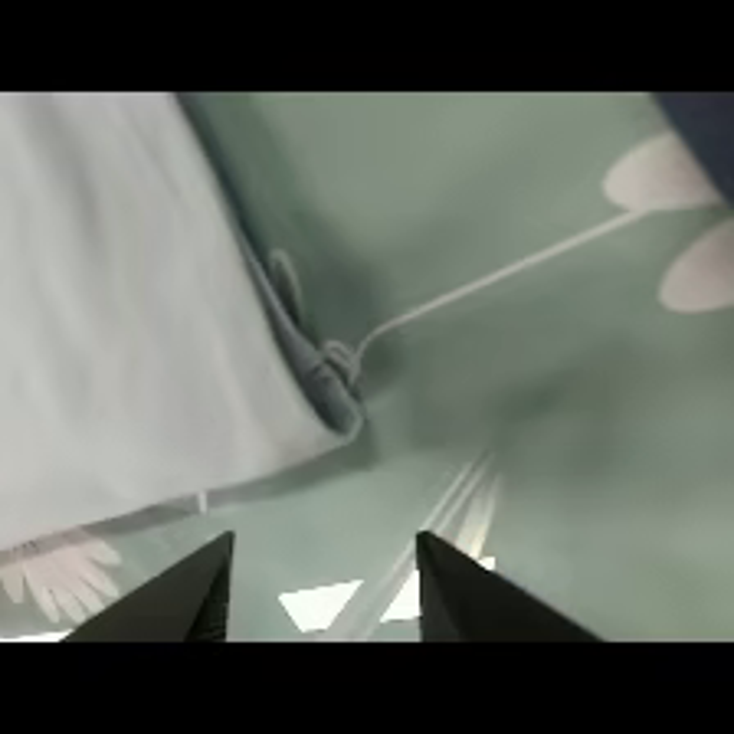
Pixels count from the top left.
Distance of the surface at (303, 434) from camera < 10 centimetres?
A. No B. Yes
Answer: A
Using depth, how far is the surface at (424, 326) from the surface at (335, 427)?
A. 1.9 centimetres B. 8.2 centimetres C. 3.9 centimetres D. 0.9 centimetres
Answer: C
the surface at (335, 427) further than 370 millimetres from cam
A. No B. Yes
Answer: A
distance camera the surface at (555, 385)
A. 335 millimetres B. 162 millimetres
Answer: B
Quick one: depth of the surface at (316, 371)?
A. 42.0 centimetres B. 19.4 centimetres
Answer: B
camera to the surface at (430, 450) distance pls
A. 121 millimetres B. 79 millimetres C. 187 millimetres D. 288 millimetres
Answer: C
